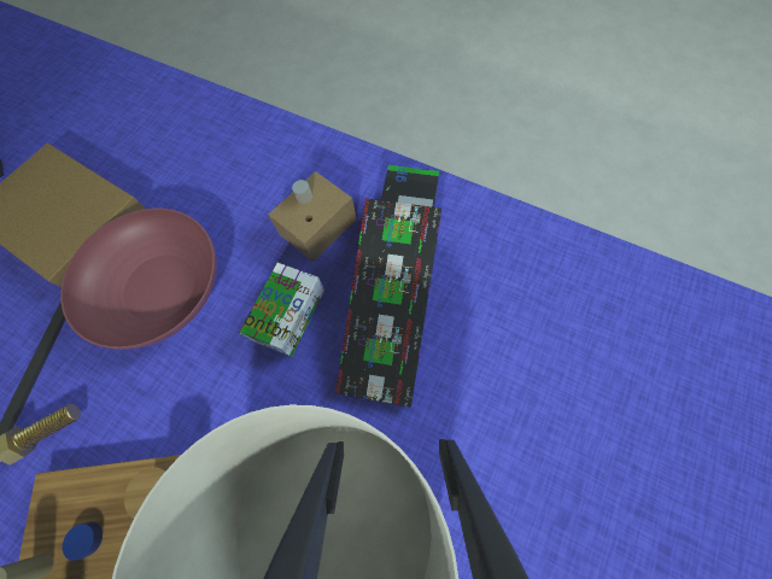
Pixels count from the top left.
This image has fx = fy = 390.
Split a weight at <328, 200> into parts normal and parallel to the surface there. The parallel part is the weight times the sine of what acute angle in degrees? 0 degrees.
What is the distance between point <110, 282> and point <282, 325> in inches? 7.7 inches.
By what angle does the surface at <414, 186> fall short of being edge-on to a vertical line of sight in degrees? 90 degrees.
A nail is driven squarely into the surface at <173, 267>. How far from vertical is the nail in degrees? 0 degrees.
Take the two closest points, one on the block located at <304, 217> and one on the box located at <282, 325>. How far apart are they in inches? 0.9 inches.
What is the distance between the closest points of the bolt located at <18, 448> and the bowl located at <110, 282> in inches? 2.2 inches.
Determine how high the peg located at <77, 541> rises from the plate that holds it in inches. 0.4 inches.
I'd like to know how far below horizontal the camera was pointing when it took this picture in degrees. 68 degrees.
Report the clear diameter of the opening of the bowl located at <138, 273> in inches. 5.4 inches.
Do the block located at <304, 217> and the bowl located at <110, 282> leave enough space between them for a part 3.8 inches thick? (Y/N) N.
